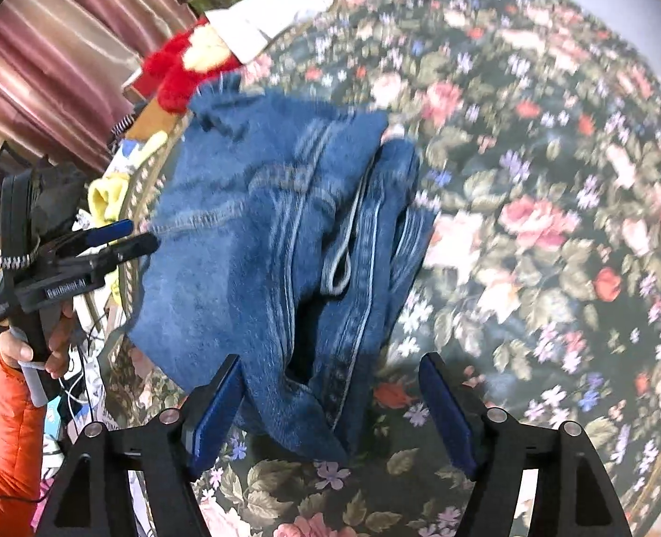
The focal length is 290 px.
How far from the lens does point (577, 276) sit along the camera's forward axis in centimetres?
14.3

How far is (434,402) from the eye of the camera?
8.9 cm

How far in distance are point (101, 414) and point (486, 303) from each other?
1.758ft

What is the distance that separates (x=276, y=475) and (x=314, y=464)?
26 mm

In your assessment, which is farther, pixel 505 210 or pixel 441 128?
pixel 441 128

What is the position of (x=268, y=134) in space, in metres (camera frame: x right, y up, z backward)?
(-0.043, 0.093, -0.182)

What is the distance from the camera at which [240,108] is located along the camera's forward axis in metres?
0.20

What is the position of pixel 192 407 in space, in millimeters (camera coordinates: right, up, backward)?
(-43, -42, -74)

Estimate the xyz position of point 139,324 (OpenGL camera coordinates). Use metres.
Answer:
(-0.152, -0.043, -0.191)

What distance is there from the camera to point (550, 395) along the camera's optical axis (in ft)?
0.41

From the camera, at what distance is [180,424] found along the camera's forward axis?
0.07 m

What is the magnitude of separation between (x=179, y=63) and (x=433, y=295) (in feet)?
1.98

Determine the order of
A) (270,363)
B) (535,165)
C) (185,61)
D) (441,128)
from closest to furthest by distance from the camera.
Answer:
(270,363) → (535,165) → (441,128) → (185,61)

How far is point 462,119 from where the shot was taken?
23.0cm

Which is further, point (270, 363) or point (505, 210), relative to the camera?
point (505, 210)

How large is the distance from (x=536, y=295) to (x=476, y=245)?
58 millimetres

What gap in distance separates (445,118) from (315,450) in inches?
11.39

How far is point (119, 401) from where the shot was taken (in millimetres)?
295

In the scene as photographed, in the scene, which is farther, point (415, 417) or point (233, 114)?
point (233, 114)

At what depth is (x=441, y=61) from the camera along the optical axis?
0.24m

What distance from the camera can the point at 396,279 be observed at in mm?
188

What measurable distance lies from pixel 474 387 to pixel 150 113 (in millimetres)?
820

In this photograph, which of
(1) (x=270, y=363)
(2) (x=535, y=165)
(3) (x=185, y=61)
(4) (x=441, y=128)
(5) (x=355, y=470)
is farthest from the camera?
(3) (x=185, y=61)
